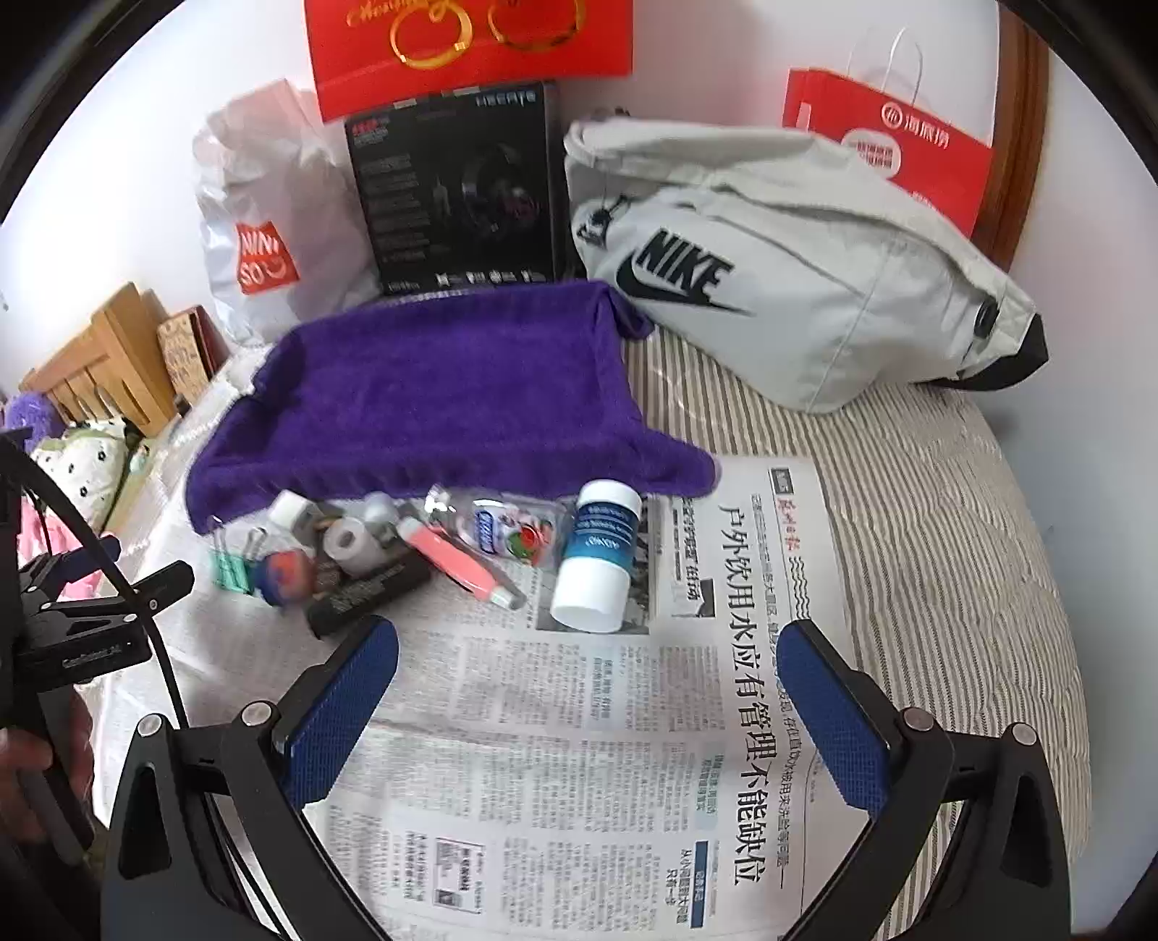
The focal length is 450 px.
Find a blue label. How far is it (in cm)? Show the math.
Pixel: (598, 549)
Opposite edges: (574, 528), (635, 540)
Apparent size = sqrt((635 - 574)^2 + (540 - 528)^2) = 62 px
Real size: about 3.2 cm
Depth = focal length * real size / apparent size = 450 * 3.2 / 62 = 23.2 cm
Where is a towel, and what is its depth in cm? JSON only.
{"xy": [449, 390], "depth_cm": 33.7}
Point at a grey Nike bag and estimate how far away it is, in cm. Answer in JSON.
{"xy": [781, 268], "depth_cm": 25.7}
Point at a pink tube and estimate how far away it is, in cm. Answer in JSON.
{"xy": [457, 562], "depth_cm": 23.8}
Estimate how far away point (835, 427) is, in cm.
31.4
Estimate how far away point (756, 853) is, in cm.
14.6
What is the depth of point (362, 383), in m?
0.352
